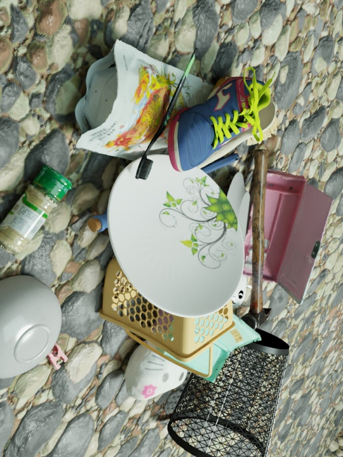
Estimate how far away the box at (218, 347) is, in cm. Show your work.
Opposite edges: (159, 354), (260, 337)
Actual size: about 17.6 cm
Size in pixels = sqrt((260 - 159)^2 + (354 - 337)^2) = 102 px
Focal length: about 580 px
Distance = focal length * actual size / size in pixels = 580 * 17.6 / 102 = 100.1 cm
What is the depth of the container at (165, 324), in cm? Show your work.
Opposite edges: (104, 279), (232, 328)
Actual size: about 20.9 cm
Size in pixels = sqrt((232 - 104)^2 + (328 - 279)^2) = 137 px
Distance = focal length * actual size / size in pixels = 580 * 20.9 / 137 = 88.5 cm
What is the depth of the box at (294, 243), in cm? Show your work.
Opposite edges: (301, 176), (267, 280)
Actual size: about 21.4 cm
Size in pixels = sqrt((301 - 267)^2 + (280 - 176)^2) = 109 px
Distance = focal length * actual size / size in pixels = 580 * 21.4 / 109 = 113.9 cm
